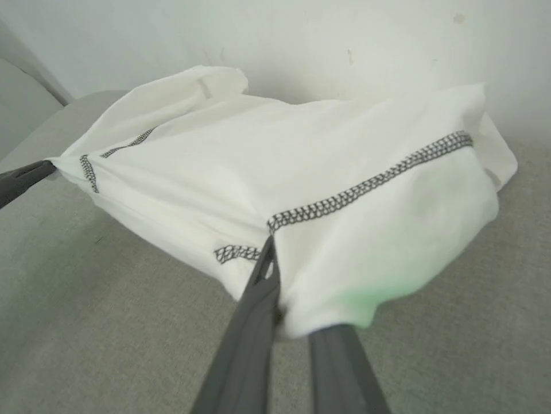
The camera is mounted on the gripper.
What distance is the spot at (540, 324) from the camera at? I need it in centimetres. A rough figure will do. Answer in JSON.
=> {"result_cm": 14}
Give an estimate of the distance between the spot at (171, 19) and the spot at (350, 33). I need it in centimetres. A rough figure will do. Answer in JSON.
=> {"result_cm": 28}
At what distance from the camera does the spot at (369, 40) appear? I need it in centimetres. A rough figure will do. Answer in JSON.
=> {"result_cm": 34}
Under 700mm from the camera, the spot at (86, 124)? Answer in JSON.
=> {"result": true}
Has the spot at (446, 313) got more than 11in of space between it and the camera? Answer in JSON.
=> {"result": false}
